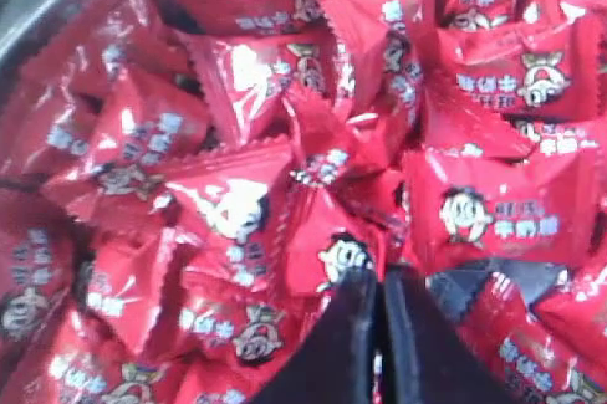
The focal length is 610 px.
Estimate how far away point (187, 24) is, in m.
0.15
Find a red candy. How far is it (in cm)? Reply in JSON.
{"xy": [152, 122], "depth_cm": 13.9}
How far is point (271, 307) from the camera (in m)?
0.15
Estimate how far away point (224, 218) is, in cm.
13.7
